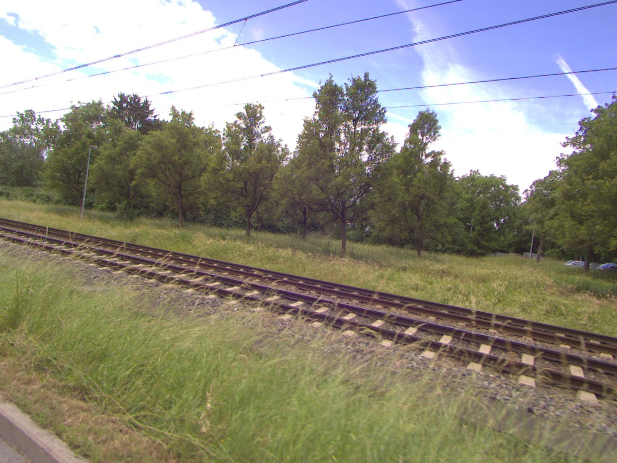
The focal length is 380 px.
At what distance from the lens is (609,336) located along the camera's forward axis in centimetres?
1056

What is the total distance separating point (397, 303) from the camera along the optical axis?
9.57 metres

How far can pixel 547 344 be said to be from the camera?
7.39 metres

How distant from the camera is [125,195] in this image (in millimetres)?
35306

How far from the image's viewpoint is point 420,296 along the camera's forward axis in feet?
43.5

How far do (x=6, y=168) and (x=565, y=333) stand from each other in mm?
78566

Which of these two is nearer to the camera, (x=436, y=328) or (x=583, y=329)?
(x=436, y=328)

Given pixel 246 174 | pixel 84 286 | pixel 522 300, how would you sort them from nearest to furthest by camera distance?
pixel 84 286 < pixel 522 300 < pixel 246 174

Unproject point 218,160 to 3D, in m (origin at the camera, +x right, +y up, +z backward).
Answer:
(-6.37, 4.84, -26.97)

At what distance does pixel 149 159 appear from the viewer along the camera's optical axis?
98.4 ft

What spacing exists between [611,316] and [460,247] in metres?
35.0

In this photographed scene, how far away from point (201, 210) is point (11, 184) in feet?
126

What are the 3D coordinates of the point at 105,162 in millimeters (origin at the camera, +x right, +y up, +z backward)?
(-18087, 5904, -33771)

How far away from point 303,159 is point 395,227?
9.26 meters

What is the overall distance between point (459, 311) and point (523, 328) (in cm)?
214

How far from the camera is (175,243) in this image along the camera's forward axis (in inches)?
844

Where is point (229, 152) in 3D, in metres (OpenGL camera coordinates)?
(-5.34, 5.09, -25.66)

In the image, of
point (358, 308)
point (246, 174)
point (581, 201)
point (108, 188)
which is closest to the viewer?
point (358, 308)

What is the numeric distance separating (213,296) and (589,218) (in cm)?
1836

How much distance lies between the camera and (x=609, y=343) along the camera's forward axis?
28.5ft

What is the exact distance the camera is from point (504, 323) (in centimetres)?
955

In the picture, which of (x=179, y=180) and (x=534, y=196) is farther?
(x=534, y=196)

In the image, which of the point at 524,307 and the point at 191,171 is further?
the point at 191,171
